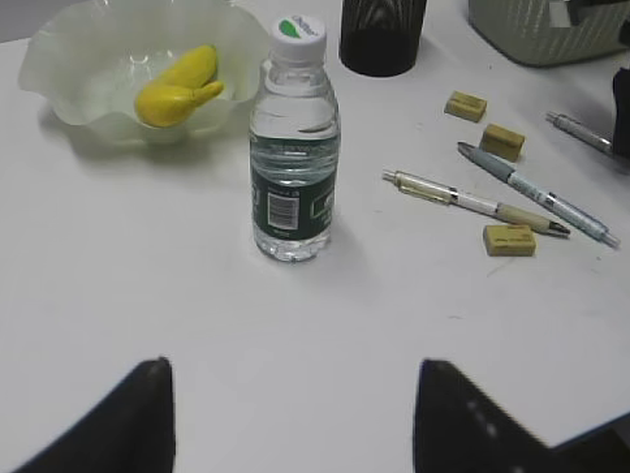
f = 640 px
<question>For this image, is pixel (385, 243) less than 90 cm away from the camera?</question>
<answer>Yes.</answer>
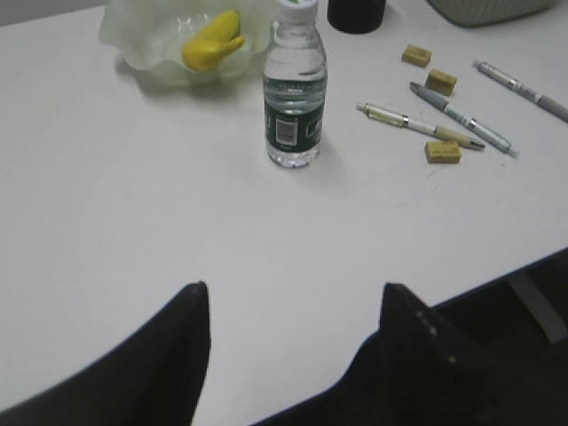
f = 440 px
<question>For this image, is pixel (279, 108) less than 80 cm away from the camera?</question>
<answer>Yes.</answer>
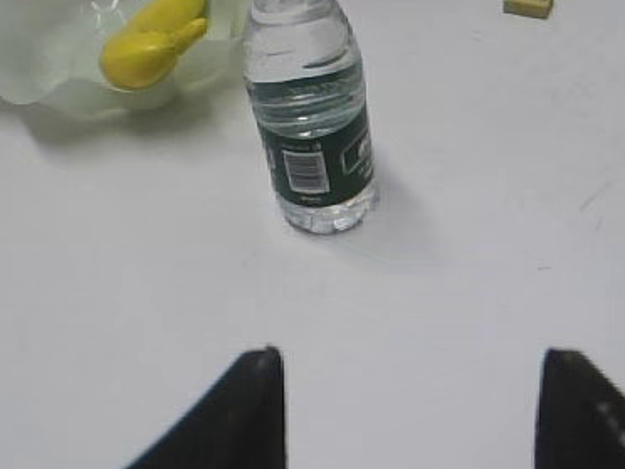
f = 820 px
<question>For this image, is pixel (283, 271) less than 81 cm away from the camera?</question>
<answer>Yes.</answer>
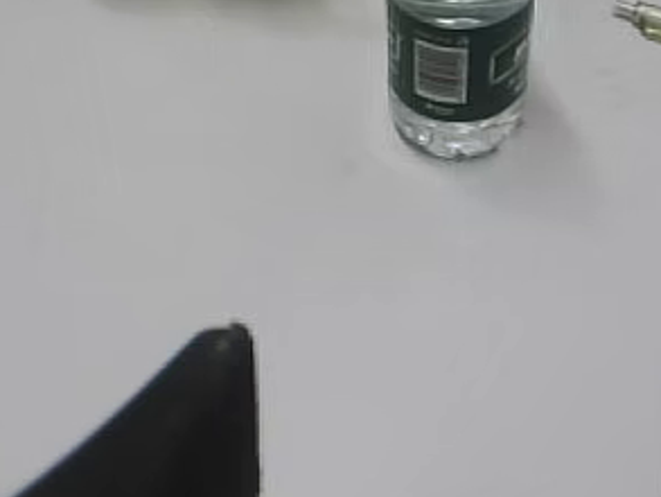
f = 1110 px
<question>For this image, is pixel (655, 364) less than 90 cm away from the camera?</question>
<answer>Yes.</answer>
